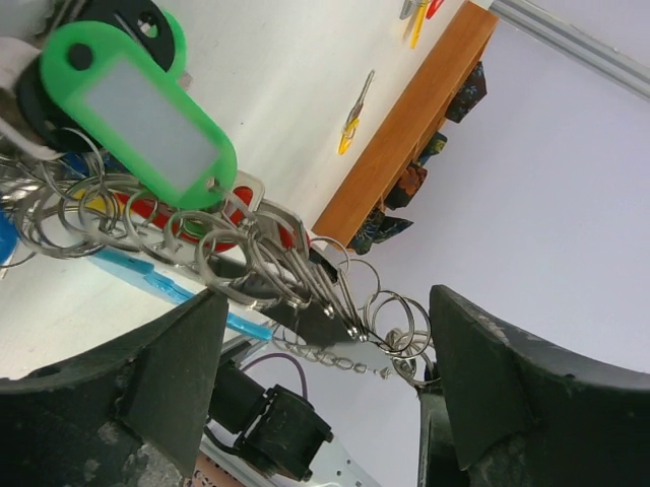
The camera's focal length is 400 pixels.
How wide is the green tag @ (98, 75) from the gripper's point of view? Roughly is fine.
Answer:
23 millimeters
